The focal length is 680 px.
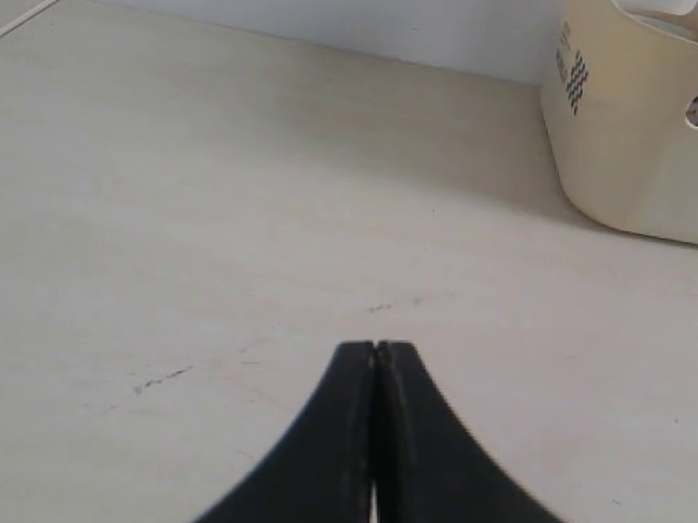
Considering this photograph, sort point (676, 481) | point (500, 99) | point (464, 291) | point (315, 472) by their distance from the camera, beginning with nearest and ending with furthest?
point (315, 472), point (676, 481), point (464, 291), point (500, 99)

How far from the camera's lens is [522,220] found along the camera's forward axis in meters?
0.47

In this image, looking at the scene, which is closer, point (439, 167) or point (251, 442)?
point (251, 442)

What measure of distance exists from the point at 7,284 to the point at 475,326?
250 millimetres

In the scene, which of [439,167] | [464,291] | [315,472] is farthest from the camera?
[439,167]

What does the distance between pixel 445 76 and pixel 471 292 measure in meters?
0.31

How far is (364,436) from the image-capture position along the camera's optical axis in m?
0.09

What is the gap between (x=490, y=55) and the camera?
63.9 centimetres

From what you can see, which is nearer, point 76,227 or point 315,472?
point 315,472

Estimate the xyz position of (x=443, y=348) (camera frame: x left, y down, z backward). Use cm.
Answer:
(-5.1, 4.7, -36.6)

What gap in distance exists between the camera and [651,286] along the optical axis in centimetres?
42.8

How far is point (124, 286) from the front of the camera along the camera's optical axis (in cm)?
37.3

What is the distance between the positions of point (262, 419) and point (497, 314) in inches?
5.92

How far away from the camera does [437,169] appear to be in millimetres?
505

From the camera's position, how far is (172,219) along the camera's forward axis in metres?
0.42

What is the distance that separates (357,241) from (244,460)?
0.17 meters

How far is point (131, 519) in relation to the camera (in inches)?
10.97

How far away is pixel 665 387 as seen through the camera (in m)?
0.36

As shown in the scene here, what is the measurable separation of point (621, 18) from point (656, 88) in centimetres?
4.8

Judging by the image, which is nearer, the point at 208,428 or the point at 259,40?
the point at 208,428

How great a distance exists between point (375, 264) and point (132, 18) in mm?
400

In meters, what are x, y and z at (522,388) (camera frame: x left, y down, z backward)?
(-0.089, 0.065, -0.351)

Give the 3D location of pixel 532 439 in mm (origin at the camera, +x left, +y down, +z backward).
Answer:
(-87, 84, -328)
